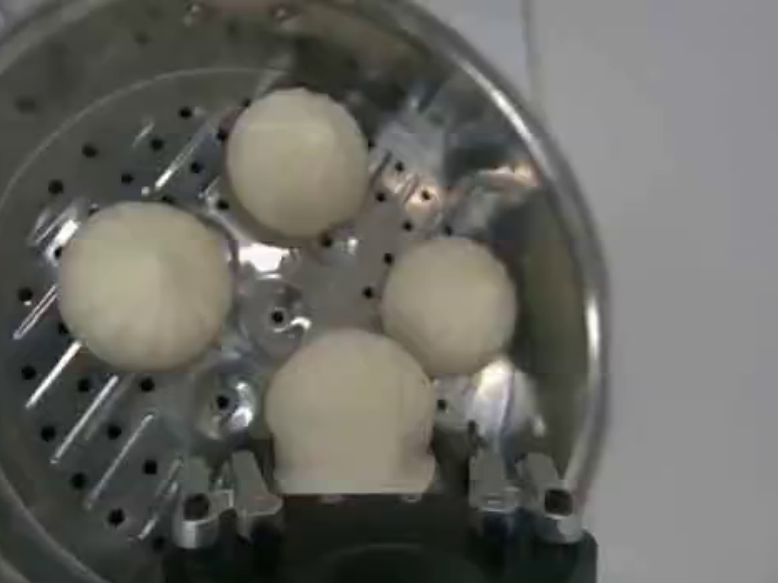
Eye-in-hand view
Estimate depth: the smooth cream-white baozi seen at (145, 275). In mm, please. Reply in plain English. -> Its depth is about 222 mm.
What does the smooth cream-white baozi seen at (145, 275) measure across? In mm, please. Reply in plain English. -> About 71 mm.
